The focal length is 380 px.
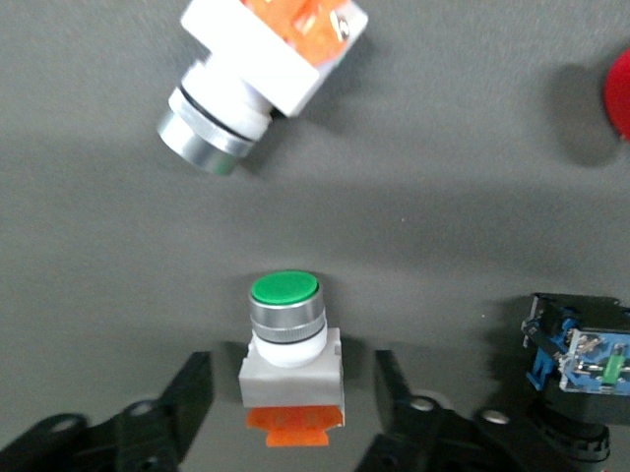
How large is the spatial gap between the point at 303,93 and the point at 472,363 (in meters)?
0.13

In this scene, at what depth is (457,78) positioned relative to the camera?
0.418 ft

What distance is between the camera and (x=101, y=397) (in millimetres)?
180

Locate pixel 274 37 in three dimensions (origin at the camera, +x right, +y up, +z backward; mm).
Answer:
(-12, 54, -100)

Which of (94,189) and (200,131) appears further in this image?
(94,189)

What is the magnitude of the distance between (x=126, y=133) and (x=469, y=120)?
0.12 m

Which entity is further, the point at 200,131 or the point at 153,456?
the point at 200,131

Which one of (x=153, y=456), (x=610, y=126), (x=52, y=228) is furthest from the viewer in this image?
(x=52, y=228)

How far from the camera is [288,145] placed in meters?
0.14

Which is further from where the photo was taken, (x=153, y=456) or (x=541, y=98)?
(x=541, y=98)

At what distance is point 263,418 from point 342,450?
65 mm

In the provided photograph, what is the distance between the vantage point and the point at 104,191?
0.14 metres

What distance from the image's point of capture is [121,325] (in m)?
0.17

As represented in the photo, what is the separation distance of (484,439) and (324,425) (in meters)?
0.06

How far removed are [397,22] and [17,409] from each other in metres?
0.24

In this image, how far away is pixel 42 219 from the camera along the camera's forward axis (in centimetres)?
15.0

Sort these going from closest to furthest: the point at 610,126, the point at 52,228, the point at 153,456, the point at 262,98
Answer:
the point at 153,456, the point at 262,98, the point at 610,126, the point at 52,228

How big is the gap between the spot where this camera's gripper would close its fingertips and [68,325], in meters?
0.10

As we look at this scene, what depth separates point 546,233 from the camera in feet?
0.47

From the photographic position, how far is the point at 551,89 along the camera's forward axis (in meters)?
0.13

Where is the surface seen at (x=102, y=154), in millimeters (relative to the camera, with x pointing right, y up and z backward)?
(-80, 32, -141)

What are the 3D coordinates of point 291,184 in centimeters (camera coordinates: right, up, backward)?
(-1.0, 2.1, -14.2)

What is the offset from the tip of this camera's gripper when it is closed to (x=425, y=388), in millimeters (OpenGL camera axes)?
(59, -5, -6)

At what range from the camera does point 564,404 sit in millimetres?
135

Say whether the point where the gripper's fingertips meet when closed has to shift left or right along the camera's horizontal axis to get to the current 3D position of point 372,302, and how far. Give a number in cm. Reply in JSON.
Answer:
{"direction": "right", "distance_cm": 3.3}

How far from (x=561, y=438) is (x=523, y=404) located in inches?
1.22
